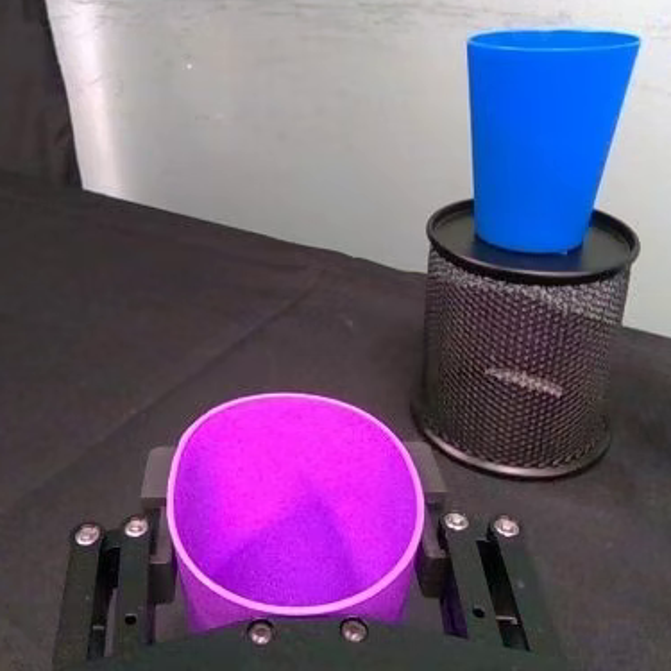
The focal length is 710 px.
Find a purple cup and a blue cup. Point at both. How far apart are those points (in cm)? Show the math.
Purple cup: at (296, 500), depth ≈ 16.8 cm
Blue cup: at (546, 88), depth ≈ 25.2 cm
Offset across the image ≈ 15.2 cm
Depth offset = 25.2 − 16.8 = 8.4 cm
Total distance = √(offset across the image² + depth offset²) = √(15.2² + 8.4²) = 17.4 cm
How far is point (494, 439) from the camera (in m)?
0.299
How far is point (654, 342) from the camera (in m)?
0.393
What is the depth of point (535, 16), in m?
0.657
